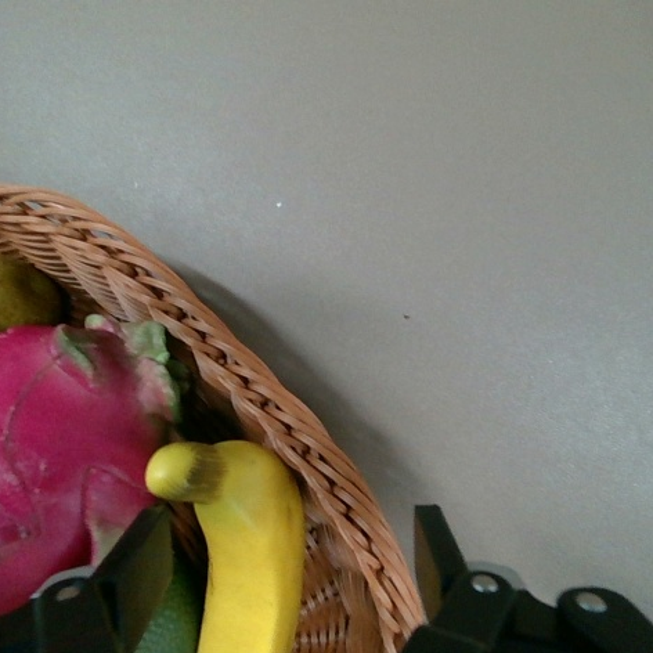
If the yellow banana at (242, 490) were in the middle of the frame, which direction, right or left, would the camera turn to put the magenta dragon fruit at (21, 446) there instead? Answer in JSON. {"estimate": "left"}
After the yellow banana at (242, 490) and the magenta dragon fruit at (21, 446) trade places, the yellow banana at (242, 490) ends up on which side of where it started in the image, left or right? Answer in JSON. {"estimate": "left"}
